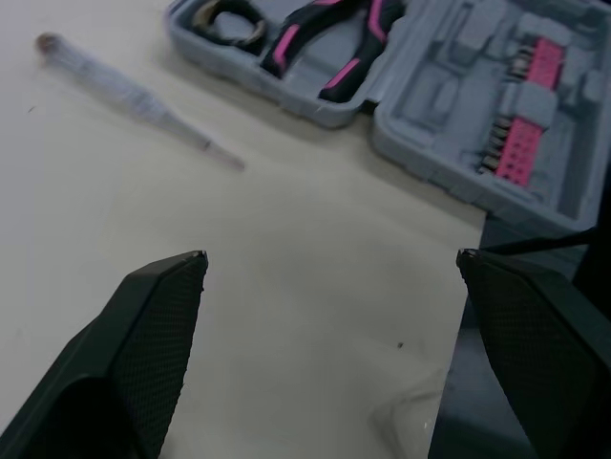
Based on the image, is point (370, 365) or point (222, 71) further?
point (222, 71)

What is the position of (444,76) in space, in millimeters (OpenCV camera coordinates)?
(82, -89, 216)

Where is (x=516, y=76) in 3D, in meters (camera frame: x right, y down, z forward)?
(0.128, -0.093, 0.222)

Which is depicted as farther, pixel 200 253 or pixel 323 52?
pixel 323 52

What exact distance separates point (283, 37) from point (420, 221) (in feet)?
0.410

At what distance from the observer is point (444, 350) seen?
0.524 feet

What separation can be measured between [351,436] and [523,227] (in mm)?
132

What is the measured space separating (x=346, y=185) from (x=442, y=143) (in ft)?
0.188

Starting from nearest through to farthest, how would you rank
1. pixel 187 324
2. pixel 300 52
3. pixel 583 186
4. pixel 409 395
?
pixel 187 324, pixel 409 395, pixel 583 186, pixel 300 52

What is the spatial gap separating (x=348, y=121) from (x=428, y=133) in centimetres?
4.2

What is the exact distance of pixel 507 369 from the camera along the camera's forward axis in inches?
3.05

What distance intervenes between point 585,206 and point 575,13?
16.9 cm

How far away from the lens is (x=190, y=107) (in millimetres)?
200

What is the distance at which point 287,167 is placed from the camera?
191 mm

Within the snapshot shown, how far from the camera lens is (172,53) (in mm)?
214

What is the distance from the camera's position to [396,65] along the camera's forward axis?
0.715ft

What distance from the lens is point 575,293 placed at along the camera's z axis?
6.6 cm

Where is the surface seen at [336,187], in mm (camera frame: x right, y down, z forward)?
(17, -21, 188)

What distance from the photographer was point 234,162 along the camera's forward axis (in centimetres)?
18.9

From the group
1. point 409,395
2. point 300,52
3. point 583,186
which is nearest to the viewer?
point 409,395

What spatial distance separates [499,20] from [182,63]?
8.04 inches

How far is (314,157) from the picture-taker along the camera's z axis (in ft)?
0.638

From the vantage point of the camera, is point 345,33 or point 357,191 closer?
point 357,191
